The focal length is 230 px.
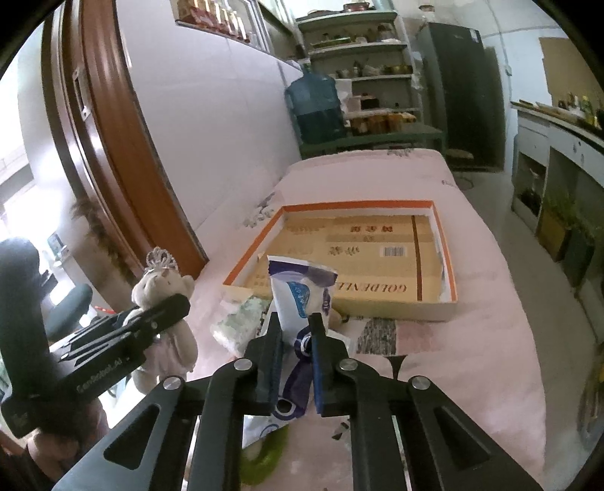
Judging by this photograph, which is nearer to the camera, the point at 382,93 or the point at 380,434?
the point at 380,434

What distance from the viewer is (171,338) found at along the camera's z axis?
0.153 metres

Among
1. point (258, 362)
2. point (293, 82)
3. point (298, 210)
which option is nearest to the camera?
point (258, 362)

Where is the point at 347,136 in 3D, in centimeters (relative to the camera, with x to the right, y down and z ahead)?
(27.6, -68.0, 116.0)

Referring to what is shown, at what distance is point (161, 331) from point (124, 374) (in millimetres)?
56

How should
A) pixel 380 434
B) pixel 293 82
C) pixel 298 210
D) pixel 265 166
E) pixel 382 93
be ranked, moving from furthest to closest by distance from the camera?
1. pixel 382 93
2. pixel 293 82
3. pixel 265 166
4. pixel 298 210
5. pixel 380 434

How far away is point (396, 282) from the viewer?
28.2 cm

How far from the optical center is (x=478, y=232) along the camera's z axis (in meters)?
0.318

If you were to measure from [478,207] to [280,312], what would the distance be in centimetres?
176.3

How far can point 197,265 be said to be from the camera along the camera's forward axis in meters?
0.424

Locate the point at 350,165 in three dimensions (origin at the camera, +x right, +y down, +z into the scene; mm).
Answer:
(164, -291, 677)

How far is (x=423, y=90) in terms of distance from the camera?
5.150ft

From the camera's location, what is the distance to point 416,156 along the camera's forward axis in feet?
2.082

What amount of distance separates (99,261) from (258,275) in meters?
0.439

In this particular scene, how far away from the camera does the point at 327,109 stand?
107.4 centimetres

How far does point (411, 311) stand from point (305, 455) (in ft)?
0.596

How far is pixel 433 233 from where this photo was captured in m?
0.334

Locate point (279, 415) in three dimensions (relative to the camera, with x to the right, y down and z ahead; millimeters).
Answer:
(-9, 77, 96)

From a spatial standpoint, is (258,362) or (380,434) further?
(258,362)

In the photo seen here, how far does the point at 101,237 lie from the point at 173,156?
0.762 ft

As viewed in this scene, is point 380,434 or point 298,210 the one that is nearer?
point 380,434

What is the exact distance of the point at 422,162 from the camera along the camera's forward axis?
0.592m

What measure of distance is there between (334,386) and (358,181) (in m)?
0.580
